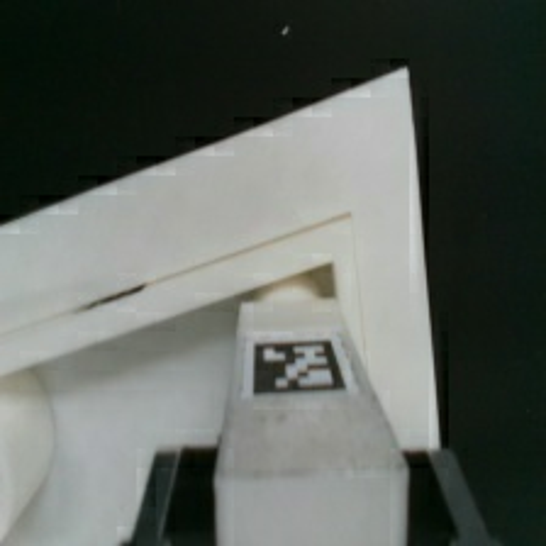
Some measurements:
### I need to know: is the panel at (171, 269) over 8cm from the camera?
Yes

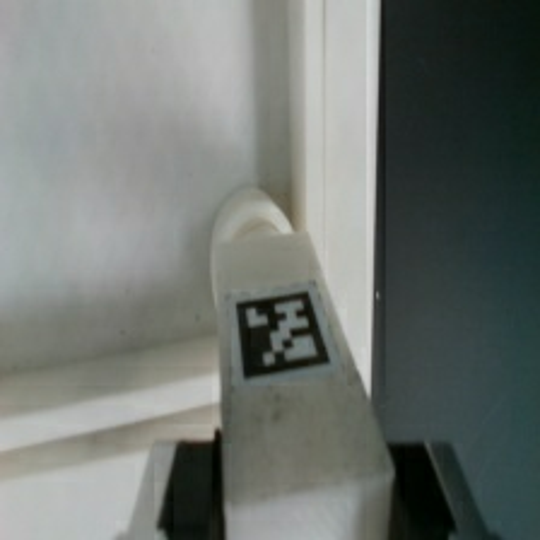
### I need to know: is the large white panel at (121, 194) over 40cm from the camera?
No

